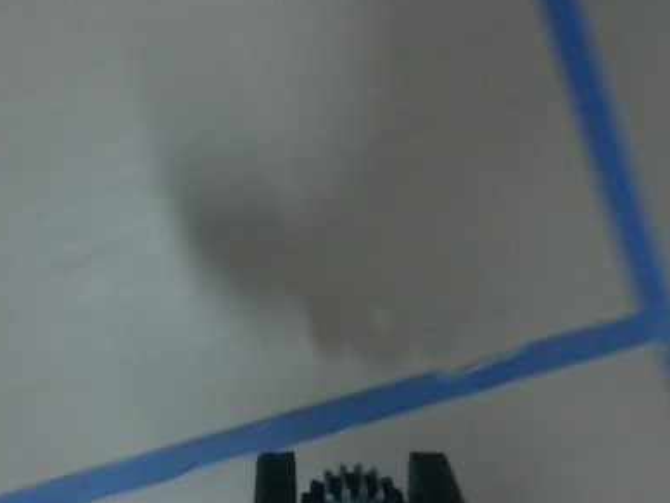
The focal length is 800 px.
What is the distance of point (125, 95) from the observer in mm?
193

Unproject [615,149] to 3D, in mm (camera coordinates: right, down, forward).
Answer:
(71, -26, 206)

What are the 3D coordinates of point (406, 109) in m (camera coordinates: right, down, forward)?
(0.018, -0.036, 0.200)

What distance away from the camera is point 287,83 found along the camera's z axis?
196 millimetres

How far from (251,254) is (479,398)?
2.84 inches

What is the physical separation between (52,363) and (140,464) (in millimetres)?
36

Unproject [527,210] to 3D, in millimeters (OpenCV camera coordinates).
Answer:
(49, -11, 208)

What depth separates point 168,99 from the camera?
0.637ft

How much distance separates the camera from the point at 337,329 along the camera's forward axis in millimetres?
211

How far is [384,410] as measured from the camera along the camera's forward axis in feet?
0.710

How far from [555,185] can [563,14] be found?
4.3 cm

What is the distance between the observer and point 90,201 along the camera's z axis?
19.8 centimetres

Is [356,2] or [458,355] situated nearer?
[356,2]

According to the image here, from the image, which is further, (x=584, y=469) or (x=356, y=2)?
(x=584, y=469)

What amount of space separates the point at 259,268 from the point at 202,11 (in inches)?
2.59

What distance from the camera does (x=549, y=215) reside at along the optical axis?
0.685ft

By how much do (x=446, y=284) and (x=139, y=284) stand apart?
0.080m

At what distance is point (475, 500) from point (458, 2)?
0.132 metres

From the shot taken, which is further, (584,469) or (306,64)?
(584,469)

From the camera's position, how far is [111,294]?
0.204 m

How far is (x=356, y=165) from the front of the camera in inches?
7.95
